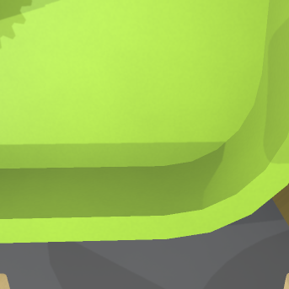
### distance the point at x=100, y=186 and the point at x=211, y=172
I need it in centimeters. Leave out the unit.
2.8

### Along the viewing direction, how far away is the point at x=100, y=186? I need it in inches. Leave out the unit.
3.4

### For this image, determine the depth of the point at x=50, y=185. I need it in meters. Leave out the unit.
0.087

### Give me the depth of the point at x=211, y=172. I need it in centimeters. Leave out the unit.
8.3

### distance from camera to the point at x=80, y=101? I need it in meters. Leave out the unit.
0.090

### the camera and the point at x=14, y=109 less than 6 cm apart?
no

